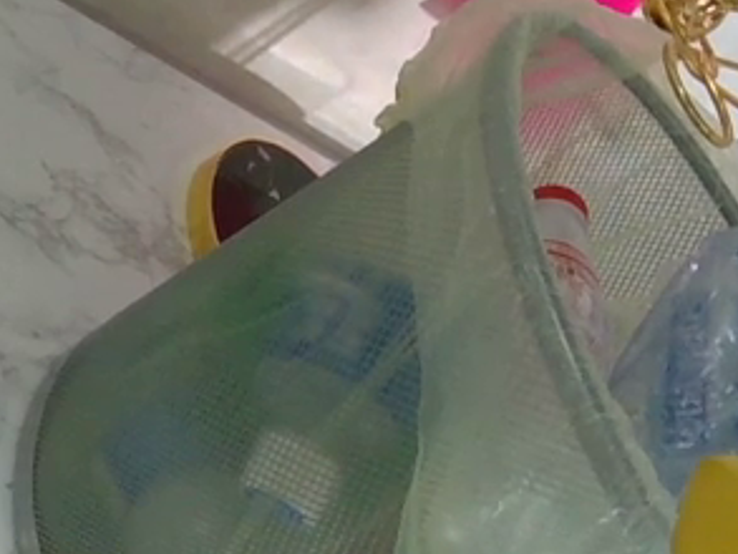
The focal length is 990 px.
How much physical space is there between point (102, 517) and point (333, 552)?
0.367ft

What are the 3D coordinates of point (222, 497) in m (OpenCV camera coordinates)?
(-0.054, 0.081, 0.366)

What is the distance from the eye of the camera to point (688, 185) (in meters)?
0.488

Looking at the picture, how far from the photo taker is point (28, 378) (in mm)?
469

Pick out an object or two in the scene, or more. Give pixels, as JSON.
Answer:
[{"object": "mesh wall", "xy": [243, 527]}]

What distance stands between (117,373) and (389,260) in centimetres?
15.3

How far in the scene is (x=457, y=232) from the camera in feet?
0.959

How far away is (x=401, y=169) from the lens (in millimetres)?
329

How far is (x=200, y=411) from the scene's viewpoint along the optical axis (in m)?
0.373

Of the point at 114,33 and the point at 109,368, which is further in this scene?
the point at 114,33

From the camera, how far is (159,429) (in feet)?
1.267

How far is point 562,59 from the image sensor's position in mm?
431

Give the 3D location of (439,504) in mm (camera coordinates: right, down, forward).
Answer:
(19, 65, 295)

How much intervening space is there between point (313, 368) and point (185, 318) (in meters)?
0.079

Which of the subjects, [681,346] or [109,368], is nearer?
[681,346]

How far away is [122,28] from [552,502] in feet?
1.564

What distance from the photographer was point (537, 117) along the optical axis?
45.4 cm

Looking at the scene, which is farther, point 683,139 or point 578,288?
point 683,139
